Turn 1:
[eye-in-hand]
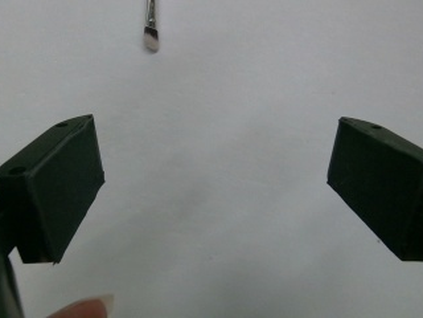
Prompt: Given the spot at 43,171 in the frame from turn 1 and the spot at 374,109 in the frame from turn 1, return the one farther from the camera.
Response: the spot at 374,109 in the frame from turn 1

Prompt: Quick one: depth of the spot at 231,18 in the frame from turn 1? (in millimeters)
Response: 193 millimetres

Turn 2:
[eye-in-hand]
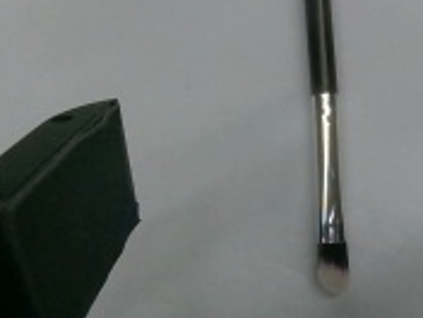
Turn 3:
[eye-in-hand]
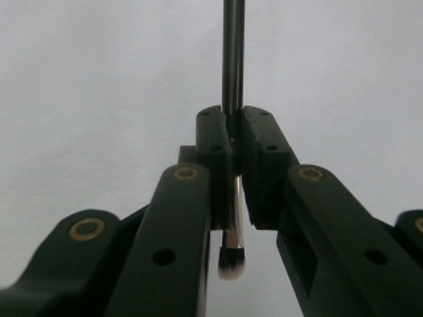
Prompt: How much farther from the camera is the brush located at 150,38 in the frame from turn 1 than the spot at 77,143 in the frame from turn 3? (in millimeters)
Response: 26 millimetres

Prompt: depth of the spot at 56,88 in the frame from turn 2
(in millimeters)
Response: 158 millimetres

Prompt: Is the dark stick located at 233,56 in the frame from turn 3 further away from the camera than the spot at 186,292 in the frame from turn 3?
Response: yes

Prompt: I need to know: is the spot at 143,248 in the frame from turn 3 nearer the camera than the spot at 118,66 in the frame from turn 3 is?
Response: yes

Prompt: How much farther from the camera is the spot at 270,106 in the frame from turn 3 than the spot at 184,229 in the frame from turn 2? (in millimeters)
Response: 23 millimetres

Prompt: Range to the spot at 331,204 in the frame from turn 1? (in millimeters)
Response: 152 millimetres

